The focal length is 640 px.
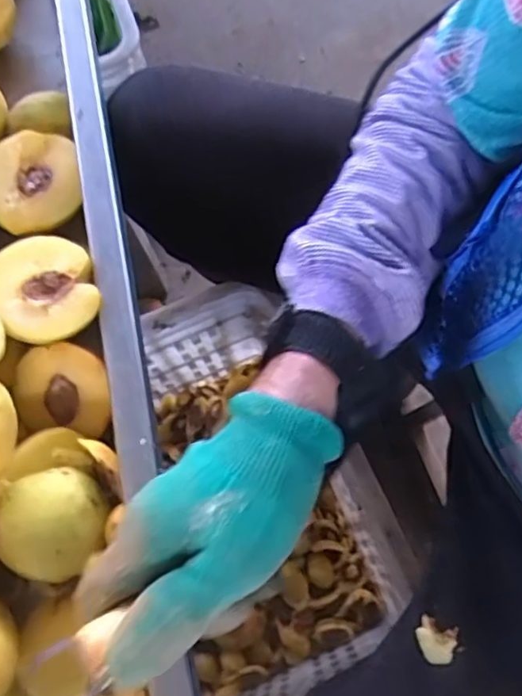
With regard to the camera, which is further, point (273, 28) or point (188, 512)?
point (273, 28)

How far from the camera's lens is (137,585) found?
0.840 feet

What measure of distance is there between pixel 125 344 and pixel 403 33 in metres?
0.825

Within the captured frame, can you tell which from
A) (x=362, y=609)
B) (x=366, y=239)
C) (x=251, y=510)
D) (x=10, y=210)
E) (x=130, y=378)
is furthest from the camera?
(x=362, y=609)

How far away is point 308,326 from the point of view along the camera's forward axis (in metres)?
0.285

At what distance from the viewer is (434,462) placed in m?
0.791

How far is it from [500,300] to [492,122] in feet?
0.297

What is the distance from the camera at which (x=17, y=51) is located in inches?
20.74

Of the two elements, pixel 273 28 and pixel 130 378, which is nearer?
pixel 130 378

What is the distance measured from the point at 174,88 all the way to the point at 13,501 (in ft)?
0.994

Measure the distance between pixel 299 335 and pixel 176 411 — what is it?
0.493 m

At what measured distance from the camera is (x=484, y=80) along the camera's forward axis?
0.294 metres

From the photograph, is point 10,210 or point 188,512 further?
point 10,210

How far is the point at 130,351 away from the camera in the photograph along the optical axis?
1.235 ft

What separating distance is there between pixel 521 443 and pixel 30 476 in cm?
26.1

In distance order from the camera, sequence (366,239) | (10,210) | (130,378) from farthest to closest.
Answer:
(10,210) → (130,378) → (366,239)

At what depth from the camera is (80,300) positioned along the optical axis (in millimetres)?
384

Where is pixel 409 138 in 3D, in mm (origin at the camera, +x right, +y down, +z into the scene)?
(75, -106, 317)

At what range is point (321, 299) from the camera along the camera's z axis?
0.954 ft

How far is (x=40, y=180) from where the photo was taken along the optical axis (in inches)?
17.33

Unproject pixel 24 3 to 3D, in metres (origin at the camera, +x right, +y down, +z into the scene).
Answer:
(-0.207, -0.301, 0.548)

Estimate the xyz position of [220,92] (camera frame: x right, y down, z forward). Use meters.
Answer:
(-0.030, -0.191, 0.468)

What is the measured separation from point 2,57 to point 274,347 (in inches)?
16.01
